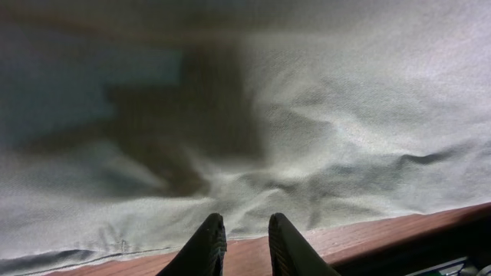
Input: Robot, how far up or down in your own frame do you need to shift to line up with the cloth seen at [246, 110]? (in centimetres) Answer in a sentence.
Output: Go 4.3 cm up.
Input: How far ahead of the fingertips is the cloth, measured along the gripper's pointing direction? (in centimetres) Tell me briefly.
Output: Estimated 1.1 cm.
